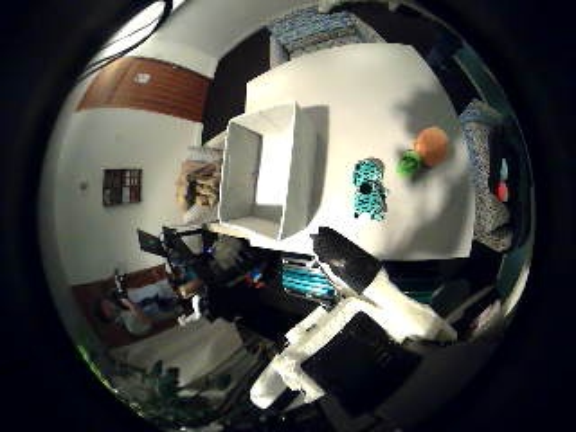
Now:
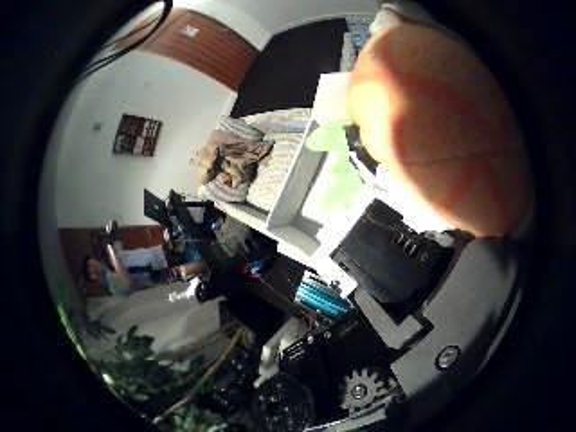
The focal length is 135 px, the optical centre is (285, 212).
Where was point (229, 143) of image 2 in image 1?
[198, 168]
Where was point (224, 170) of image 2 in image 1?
[199, 193]
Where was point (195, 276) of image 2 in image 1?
[195, 293]
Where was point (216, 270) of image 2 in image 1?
[215, 285]
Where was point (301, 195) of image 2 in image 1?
[251, 183]
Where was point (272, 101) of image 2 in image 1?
hidden
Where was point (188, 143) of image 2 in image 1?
[170, 181]
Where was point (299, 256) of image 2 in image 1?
[268, 243]
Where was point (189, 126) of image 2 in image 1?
[167, 166]
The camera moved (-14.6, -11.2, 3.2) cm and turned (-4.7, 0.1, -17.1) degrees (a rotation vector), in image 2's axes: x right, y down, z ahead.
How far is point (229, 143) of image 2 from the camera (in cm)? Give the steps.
Match in image 1: (198, 168)
Lens distortion: too large to triangulate
Estimated depth ≈ 84.7 cm
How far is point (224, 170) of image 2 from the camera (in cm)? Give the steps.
Match in image 1: (199, 193)
Lens distortion: too large to triangulate
Estimated depth ≈ 88.5 cm
